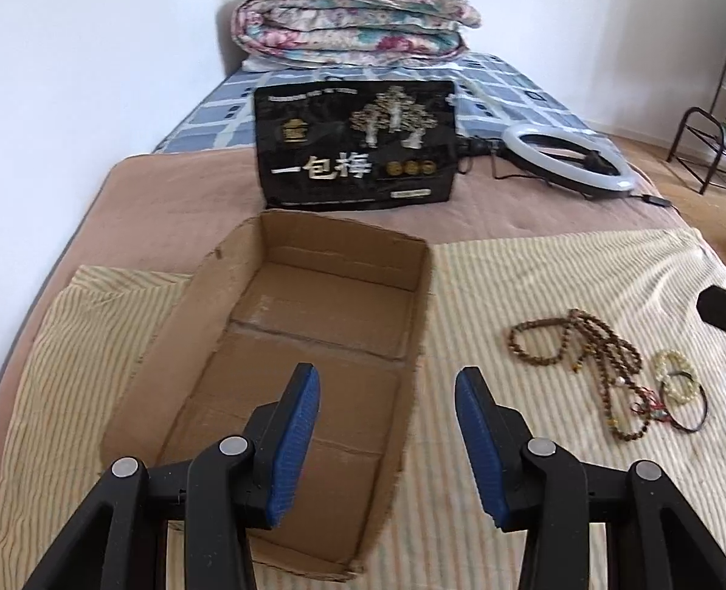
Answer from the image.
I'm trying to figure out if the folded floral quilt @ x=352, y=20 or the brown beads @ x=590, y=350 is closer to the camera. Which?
the brown beads
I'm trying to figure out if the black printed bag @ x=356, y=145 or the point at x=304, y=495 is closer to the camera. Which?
the point at x=304, y=495
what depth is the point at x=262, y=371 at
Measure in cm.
about 28.2 centimetres
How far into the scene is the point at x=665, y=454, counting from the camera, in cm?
about 22.2 centimetres
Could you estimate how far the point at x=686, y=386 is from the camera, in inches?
about 10.3 inches
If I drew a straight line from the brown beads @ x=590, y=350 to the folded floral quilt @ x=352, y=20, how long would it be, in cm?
about 105.6 centimetres
